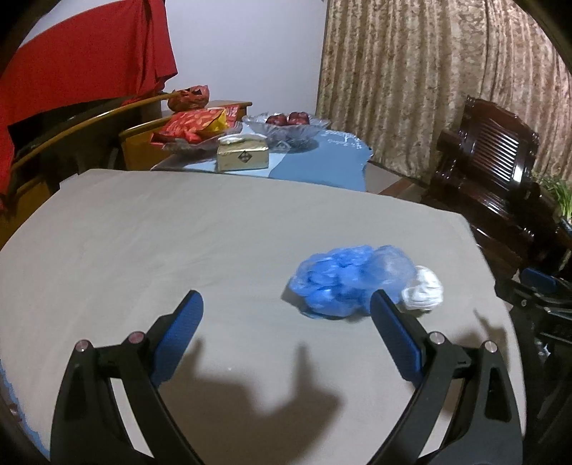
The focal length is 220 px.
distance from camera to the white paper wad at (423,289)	8 inches
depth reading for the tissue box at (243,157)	18 inches
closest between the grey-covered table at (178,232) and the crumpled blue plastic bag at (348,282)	the crumpled blue plastic bag
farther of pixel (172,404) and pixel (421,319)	pixel (421,319)
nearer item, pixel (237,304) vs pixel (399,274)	pixel (399,274)
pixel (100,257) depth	10 inches
